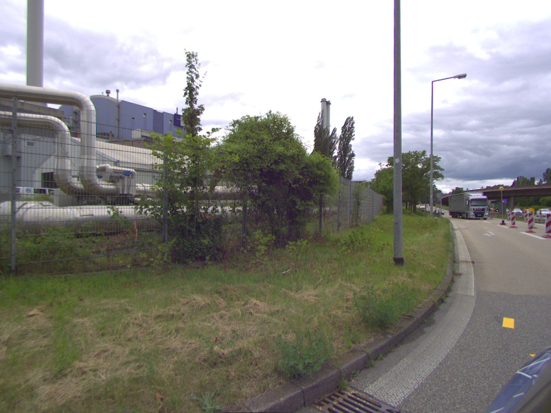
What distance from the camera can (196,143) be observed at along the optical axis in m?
6.10

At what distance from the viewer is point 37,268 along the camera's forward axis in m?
5.14

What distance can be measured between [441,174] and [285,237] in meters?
54.9

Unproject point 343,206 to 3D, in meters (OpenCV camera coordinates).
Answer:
(3.05, 0.00, 15.83)

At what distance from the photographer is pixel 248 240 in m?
8.89

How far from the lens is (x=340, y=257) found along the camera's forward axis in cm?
838

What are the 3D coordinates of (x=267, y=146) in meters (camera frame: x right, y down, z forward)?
(-0.23, -1.51, 8.93)

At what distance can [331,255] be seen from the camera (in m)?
8.60

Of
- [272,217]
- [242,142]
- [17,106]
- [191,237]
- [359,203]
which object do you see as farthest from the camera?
[359,203]

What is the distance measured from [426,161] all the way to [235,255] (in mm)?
54694

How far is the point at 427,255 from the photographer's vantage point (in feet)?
30.3

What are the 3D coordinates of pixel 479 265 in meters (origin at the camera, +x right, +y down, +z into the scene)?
(5.30, 1.49, 9.32)

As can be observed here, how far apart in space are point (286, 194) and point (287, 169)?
1659 millimetres

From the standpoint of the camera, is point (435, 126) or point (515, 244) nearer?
point (515, 244)

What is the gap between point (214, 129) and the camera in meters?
6.16

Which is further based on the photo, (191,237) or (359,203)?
(359,203)

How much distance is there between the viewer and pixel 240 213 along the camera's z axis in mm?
8520

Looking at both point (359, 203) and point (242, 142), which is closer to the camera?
point (242, 142)

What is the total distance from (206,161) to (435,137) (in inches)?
1000

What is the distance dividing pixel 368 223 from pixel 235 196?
52.6ft

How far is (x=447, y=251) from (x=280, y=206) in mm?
5342

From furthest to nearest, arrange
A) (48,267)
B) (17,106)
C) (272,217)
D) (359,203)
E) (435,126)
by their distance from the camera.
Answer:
1. (435,126)
2. (359,203)
3. (272,217)
4. (48,267)
5. (17,106)

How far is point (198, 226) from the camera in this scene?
7.36 meters
